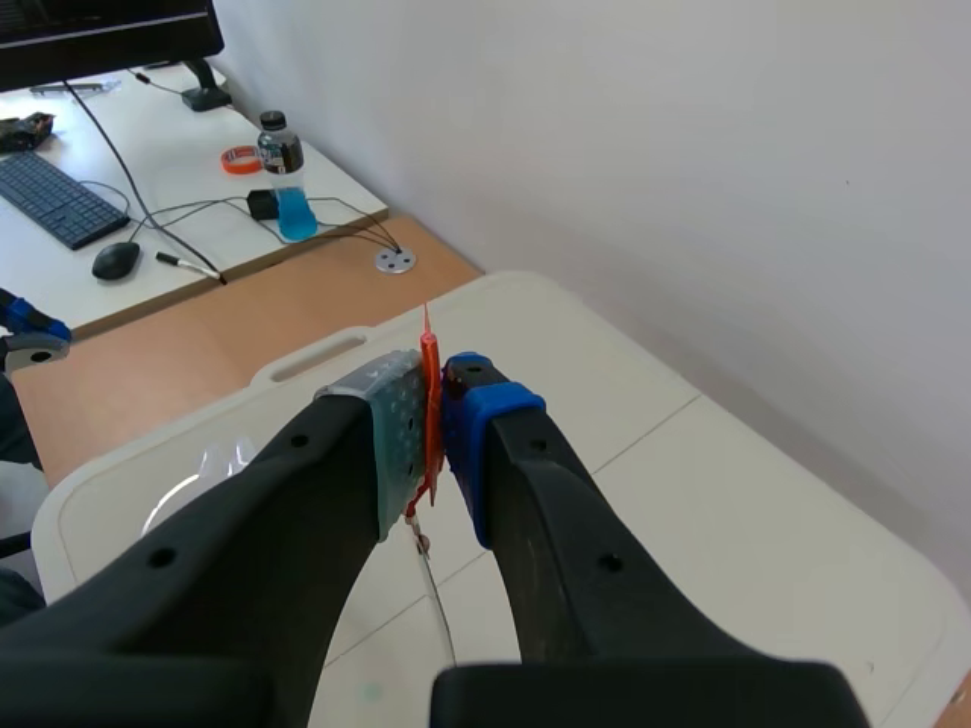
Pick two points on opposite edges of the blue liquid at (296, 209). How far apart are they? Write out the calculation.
Real span ≈ 9.5 cm
Opposite edges: (295, 188), (298, 241)
Span in pixels = √((298 − 295)² + (241 − 188)²) = 53 px
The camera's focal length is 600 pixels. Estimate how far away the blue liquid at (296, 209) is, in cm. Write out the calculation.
Distance from the camera = focal length × real span / span in pixels = 600 × 9.5 / 53 = 107.5 cm
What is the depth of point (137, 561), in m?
0.063
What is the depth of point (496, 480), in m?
0.098
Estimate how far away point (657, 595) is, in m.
0.061
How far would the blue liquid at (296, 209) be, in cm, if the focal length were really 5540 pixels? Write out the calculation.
Distance from the camera = focal length × real span / span in pixels = 5540 × 9.5 / 53 = 993.0 cm
